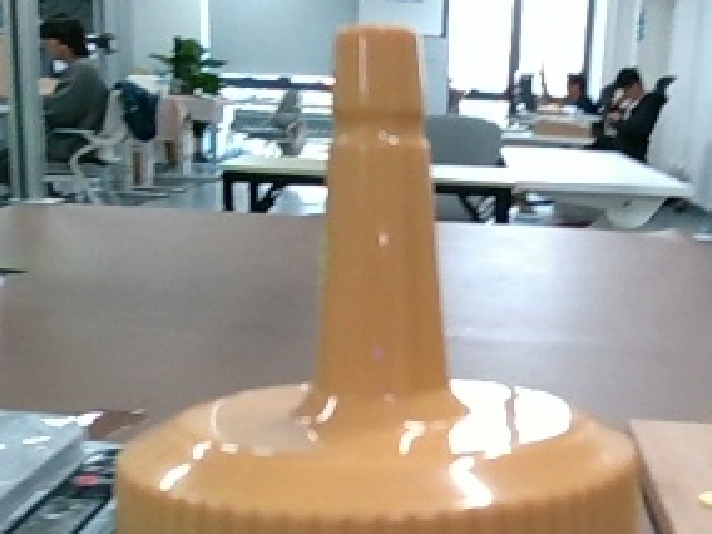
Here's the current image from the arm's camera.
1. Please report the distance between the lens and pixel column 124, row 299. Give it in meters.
Roughly 1.011 m from the viewpoint.
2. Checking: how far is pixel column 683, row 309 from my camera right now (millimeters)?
About 1042 mm from the camera.
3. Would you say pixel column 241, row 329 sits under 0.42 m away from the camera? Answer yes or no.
No.
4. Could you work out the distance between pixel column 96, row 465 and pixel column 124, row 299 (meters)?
roughly 0.507 m
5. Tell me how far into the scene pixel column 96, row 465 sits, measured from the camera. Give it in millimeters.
It's roughly 517 mm from the lens.
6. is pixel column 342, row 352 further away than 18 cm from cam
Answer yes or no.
No.
